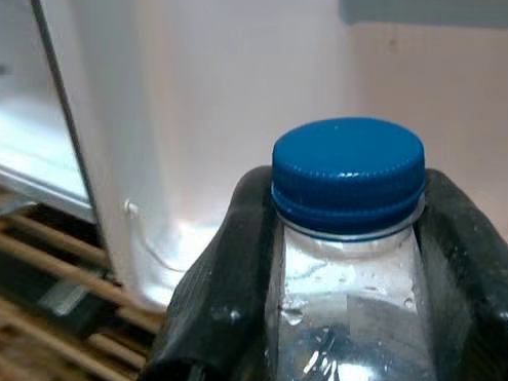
If we moved the bottle instead of the camera, which way sideways would it need to go to be horizontally centred in the photo? Answer: Left
Does the blue cap located at <347, 174> come in narrower than 0.052 meters? Write 1 for yes and 0 for no. Answer: 1
Given the location of the bottle located at <352, 354>, what camera-frame translation (left/right, up/down, forward/back) would bring the blue cap located at <347, 174> to it? Answer: 0.002 meters to the right, 0.033 meters down and 0.007 meters forward
